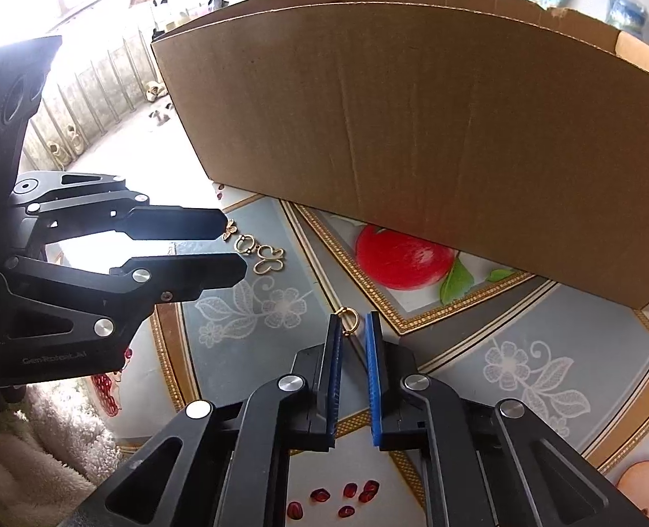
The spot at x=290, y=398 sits 0.07 meters from the camera.
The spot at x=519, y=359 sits 0.10 meters from the camera.
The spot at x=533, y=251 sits 0.11 meters from the camera.
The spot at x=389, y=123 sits 0.10 meters from the camera.
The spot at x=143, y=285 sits 0.09 meters from the camera.
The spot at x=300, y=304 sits 0.14 meters from the camera.
